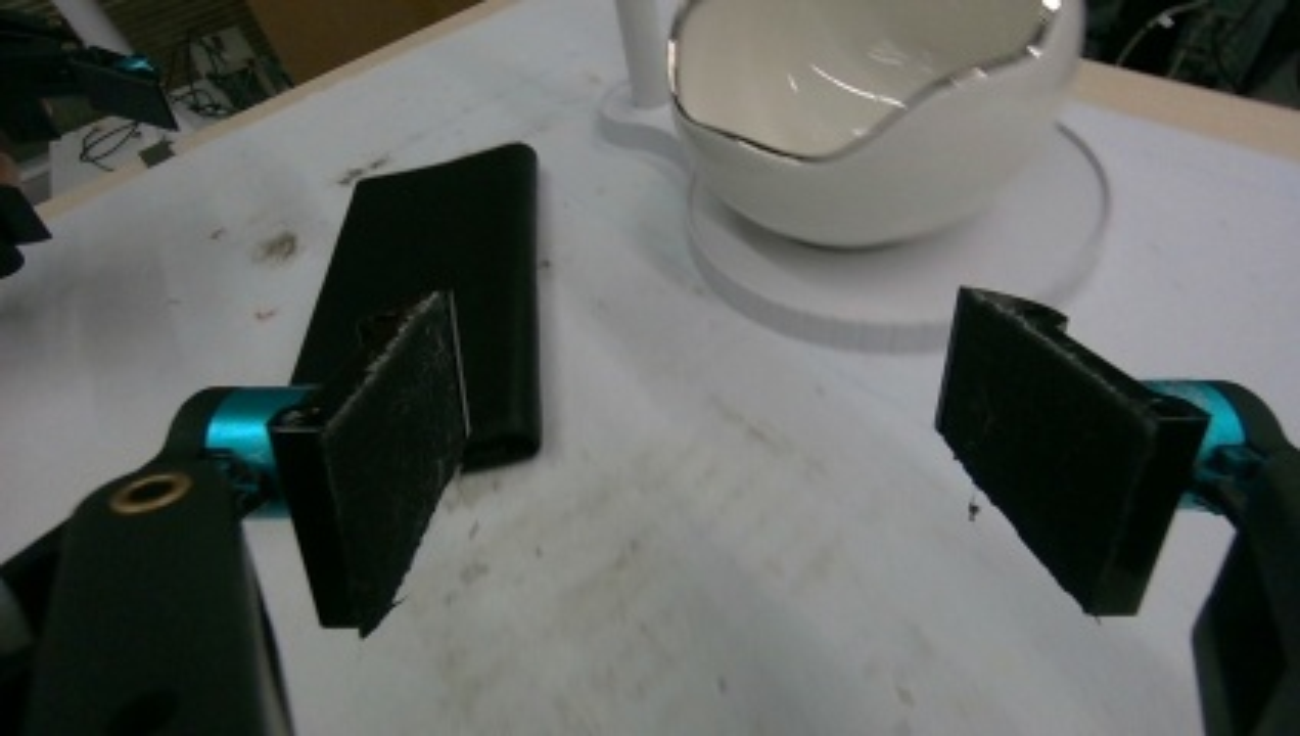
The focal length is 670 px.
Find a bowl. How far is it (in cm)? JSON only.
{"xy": [863, 108], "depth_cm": 27.6}
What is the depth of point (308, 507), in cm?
6.9
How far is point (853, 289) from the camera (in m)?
0.241
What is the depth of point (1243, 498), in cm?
7.2
